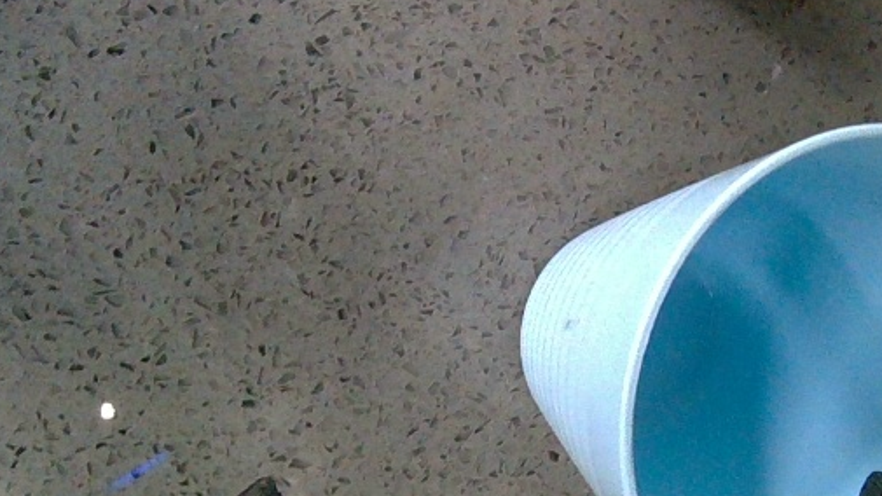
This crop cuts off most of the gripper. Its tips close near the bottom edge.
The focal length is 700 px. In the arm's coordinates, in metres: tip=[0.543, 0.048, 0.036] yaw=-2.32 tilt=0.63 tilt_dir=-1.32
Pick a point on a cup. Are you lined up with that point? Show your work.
Cup: pixel (788, 383)
Spot straight below the gripper: (565, 494)
Offset right in the image: about 0.070 m
Offset up in the image: about 0.013 m
Image right, in the arm's axes = (cos(yaw), sin(yaw)) = (cos(-2.32), sin(-2.32)) = (-0.681, -0.732)
Image up, in the arm's axes = (-sin(yaw), cos(yaw)) = (0.732, -0.681)
Move = offset right * image right + offset up * image up = 0.070 * (-0.681, -0.732) + 0.013 * (0.732, -0.681) = (-0.038, -0.060) m
Goal = tip + move = (0.543, 0.048) + (-0.038, -0.060) = (0.505, -0.012) m
Length of the move = sqrt((-0.038)^2 + (-0.060)^2) = 0.071 m
Lined up (within 0.02 m)? 0.071 >= 0.02, so no
